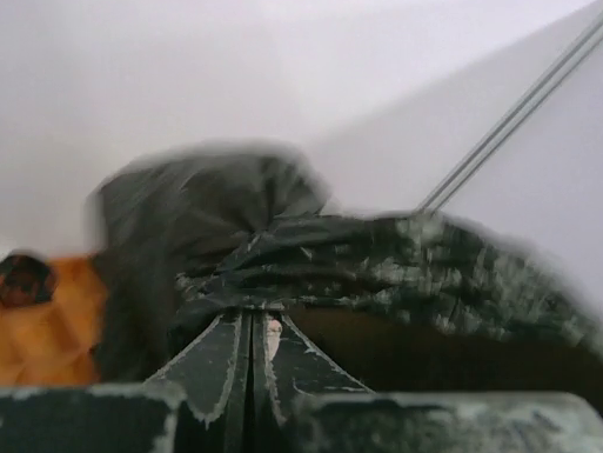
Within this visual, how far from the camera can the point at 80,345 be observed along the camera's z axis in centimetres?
67.9

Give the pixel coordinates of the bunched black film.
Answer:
(306, 265)

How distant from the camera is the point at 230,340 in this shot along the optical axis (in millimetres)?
98

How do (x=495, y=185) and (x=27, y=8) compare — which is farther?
(x=495, y=185)

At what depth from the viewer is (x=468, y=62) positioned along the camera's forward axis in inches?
35.83

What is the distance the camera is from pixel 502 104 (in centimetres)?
101.1

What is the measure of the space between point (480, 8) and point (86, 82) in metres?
0.626

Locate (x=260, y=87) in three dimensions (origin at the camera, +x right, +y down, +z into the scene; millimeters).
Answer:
(-64, -211, 772)

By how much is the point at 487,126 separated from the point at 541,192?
16.5 centimetres

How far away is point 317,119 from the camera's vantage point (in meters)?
0.855

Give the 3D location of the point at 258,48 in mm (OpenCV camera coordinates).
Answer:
(-64, -255, 729)

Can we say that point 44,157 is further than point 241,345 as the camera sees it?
Yes

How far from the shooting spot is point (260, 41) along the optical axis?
2.371 ft

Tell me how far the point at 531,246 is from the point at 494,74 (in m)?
0.324

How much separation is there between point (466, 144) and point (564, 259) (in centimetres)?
28.4

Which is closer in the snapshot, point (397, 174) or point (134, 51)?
point (134, 51)

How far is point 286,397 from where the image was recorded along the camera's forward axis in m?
0.071

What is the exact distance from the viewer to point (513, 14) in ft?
2.892
